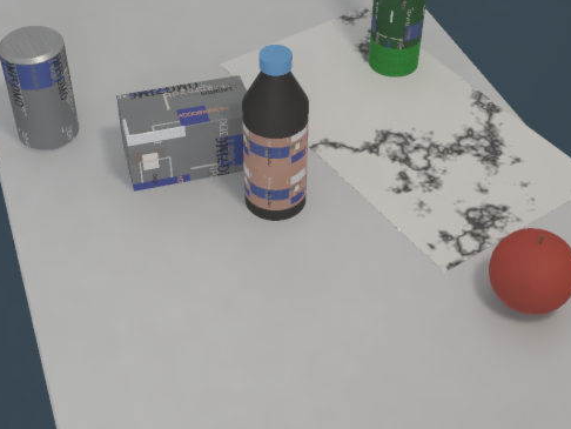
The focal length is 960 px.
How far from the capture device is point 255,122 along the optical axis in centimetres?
87.9

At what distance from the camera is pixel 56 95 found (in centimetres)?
98.8

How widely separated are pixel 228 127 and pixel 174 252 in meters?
0.138

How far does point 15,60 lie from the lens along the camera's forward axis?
0.948 metres

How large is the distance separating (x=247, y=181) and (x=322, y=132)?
0.487 feet

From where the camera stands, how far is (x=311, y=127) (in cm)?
106.3

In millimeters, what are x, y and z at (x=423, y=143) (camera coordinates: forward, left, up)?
(1045, -151, 77)

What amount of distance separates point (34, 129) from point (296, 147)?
297 mm

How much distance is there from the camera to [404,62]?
111.7cm

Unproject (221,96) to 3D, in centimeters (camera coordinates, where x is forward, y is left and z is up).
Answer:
(98.2, 6.6, 12.1)

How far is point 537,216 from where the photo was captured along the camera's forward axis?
96.7cm

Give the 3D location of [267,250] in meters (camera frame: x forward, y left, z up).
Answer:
(0.933, 0.018, -0.035)

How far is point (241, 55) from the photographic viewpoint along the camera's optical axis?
115.8cm

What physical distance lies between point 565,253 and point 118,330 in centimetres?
40.3

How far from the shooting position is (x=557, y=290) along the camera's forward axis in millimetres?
834

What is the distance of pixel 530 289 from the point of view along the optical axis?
2.735 feet
